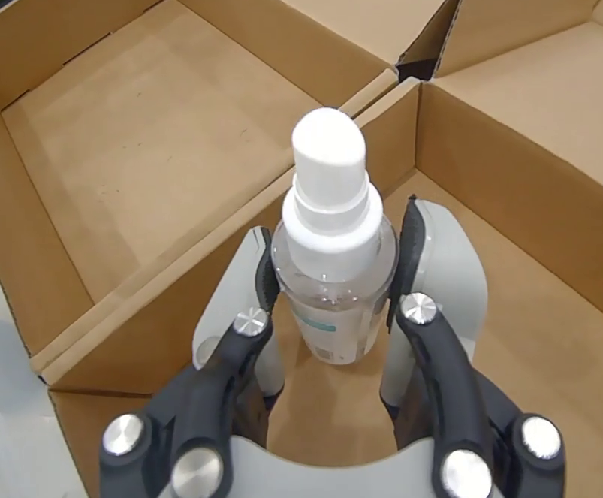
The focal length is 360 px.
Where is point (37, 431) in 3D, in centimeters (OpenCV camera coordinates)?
(-8.9, 6.1, 12.9)

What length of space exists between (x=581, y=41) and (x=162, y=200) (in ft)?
1.00

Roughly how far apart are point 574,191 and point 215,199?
0.672 feet

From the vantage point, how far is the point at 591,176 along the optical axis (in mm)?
122

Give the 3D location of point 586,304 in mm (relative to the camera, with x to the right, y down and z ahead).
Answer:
(144, 29, 162)

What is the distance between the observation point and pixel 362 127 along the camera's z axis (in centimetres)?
15.9

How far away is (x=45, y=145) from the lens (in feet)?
1.02

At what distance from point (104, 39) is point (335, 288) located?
0.39m

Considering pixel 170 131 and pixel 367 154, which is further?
pixel 170 131

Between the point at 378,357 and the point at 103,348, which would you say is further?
the point at 378,357

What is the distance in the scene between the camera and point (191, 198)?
250 millimetres

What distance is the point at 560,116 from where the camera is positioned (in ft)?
0.47

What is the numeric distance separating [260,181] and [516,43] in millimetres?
167

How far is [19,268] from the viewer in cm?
19.6

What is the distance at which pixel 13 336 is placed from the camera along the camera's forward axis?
15.8 cm

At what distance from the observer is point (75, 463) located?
0.13m

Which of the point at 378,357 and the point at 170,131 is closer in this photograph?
the point at 378,357
